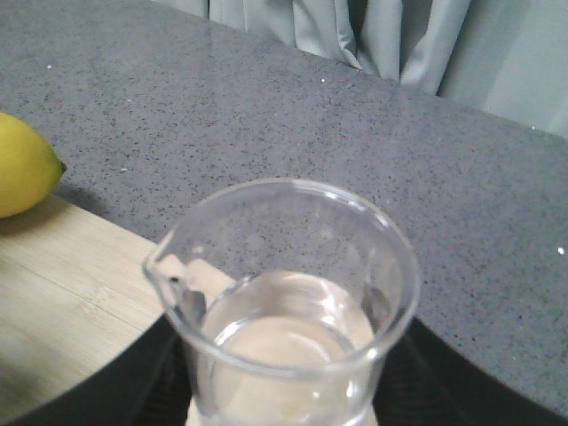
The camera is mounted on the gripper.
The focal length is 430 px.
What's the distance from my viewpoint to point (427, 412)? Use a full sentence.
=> Seen from the camera, point (427, 412) lies at a depth of 2.8 inches.
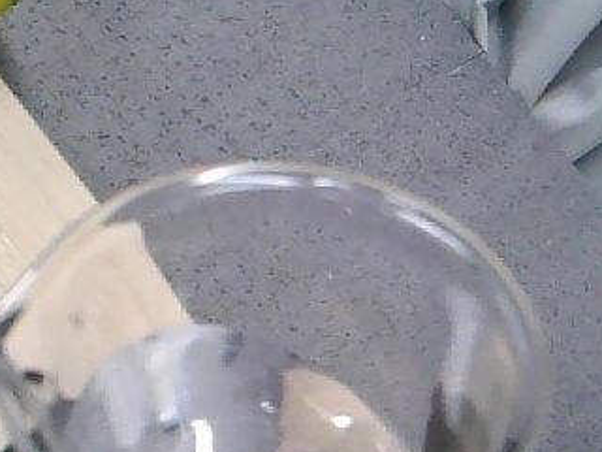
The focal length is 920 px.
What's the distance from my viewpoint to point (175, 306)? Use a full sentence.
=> Seen from the camera, point (175, 306) lies at a depth of 4.5 inches.
